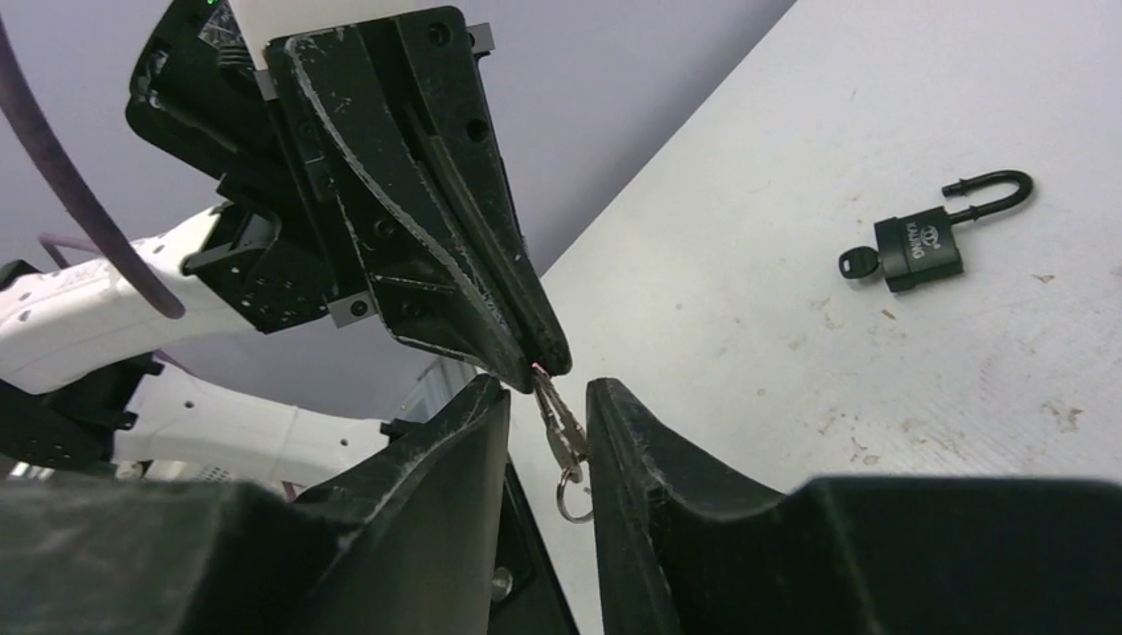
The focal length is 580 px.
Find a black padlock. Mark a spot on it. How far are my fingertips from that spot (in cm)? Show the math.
Where the fingertips would meet: at (545, 387), depth ~ 14.9 cm
Black padlock: at (917, 257), depth ~ 40.6 cm
Ahead = object depth - fingertip depth = 40.6 - 14.9 = 25.7 cm
Right of the fingertips ~ 26.0 cm
Down from the fingertips ~ -6.0 cm
Distance = sqrt(ahead**2 + right**2 + down**2) = sqrt(25.7**2 + 26.0**2 + (-6.0)**2) = 37.0 cm
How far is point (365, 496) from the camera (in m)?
0.072
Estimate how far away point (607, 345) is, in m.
0.618
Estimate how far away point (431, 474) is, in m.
0.083
